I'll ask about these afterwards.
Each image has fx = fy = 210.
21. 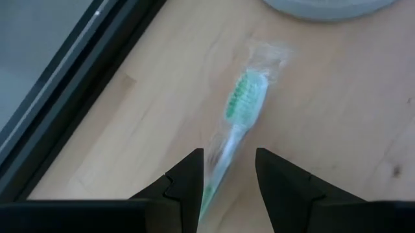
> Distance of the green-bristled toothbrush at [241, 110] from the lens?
11.9 cm
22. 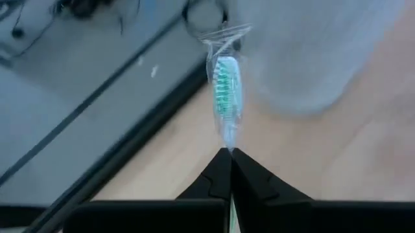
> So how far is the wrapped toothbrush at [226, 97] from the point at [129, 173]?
19.4 cm
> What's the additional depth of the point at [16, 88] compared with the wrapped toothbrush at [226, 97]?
118.6 cm
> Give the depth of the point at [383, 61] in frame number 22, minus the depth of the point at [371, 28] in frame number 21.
12.7 cm
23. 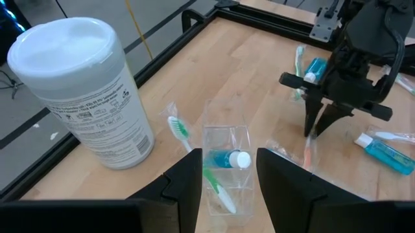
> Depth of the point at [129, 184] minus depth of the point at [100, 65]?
13.7 cm
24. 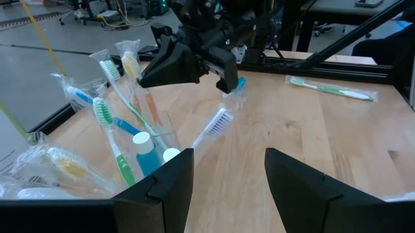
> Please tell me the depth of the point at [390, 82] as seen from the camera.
53.5 cm
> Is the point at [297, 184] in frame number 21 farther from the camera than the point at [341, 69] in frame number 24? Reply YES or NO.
NO
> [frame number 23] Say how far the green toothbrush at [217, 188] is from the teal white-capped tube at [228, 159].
6.0 cm
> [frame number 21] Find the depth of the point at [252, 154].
11.8 cm
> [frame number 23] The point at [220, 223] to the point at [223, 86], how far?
28.6 cm
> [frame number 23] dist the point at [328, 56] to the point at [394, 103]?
18.7 cm
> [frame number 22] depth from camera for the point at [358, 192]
19.0 cm
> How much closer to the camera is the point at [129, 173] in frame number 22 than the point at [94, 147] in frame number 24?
14.2 cm
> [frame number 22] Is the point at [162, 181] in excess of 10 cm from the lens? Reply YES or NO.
YES
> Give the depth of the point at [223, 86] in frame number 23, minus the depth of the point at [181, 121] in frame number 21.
34.9 cm
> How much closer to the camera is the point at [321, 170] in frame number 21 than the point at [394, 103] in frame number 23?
34.4 cm
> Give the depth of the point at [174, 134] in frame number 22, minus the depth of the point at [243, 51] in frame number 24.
-37.5 cm
